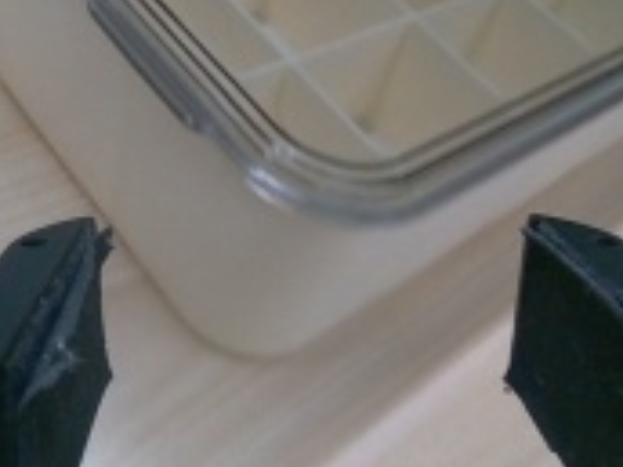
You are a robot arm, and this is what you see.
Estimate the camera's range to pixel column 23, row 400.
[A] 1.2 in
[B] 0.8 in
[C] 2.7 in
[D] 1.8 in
C
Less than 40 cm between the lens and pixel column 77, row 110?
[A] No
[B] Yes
B
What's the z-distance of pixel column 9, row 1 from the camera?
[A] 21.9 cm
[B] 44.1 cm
A
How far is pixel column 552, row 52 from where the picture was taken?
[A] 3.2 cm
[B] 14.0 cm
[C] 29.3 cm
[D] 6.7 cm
C
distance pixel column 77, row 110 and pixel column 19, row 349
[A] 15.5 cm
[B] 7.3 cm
A
